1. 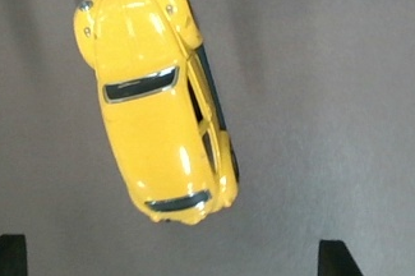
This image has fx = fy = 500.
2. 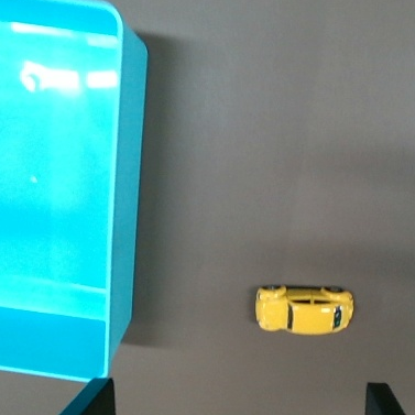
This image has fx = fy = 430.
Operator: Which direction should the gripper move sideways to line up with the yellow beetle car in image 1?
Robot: Left
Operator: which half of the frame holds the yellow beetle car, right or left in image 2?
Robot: Right
